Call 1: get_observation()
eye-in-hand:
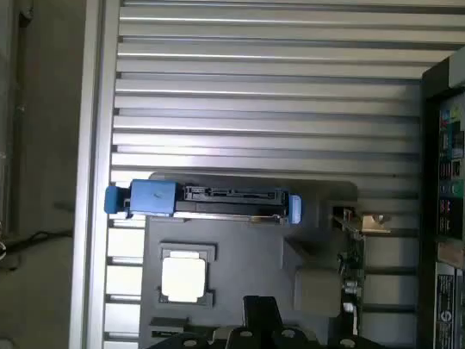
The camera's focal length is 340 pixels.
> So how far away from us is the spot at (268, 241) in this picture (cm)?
about 34.9cm
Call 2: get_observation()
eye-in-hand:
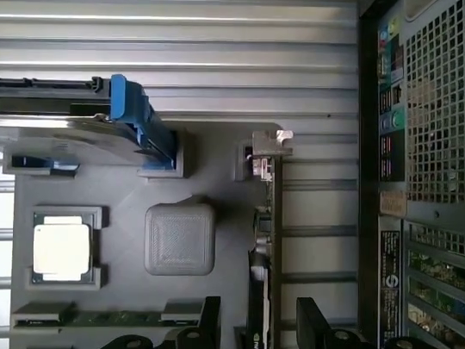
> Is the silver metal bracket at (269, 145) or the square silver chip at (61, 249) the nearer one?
the silver metal bracket
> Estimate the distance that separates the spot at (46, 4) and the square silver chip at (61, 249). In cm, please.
about 20.7cm
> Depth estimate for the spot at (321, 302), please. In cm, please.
about 28.5cm
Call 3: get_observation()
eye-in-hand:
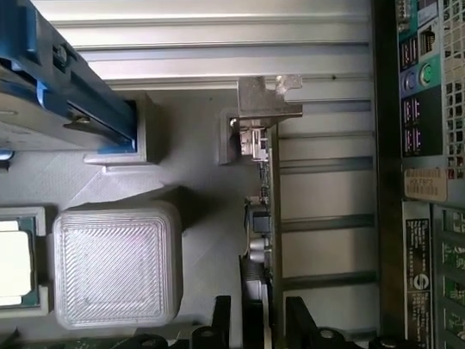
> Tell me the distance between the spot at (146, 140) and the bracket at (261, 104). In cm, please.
about 9.8cm
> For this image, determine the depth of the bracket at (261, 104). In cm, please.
about 9.8cm
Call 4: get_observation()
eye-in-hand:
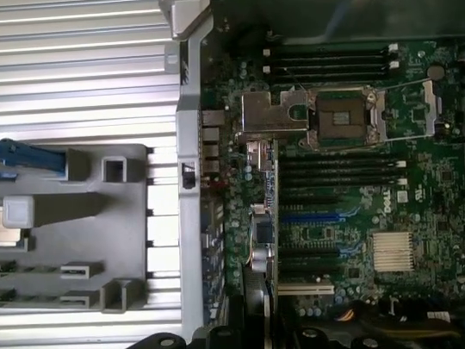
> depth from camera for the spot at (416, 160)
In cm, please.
about 39.8cm
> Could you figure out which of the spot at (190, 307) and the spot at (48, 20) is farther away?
the spot at (48, 20)
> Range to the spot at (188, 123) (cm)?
about 25.8cm
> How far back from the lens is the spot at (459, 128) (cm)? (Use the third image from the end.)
about 18.3cm
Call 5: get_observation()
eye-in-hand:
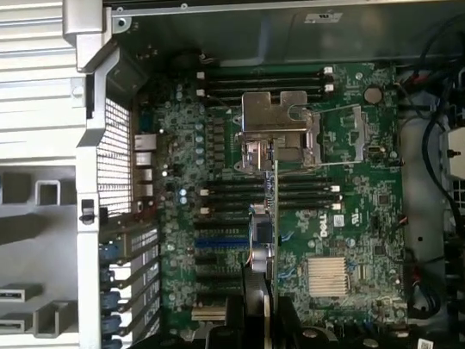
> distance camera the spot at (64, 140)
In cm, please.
about 43.5cm
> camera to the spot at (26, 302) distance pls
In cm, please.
about 41.8cm
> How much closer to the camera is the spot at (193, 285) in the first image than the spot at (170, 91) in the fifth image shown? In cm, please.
7.8cm
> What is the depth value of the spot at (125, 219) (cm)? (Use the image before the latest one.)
about 42.6cm
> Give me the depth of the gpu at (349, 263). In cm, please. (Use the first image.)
about 28.7cm
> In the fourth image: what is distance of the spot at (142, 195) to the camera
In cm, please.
about 42.8cm
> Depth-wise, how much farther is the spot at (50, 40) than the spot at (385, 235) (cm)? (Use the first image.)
about 89.7cm
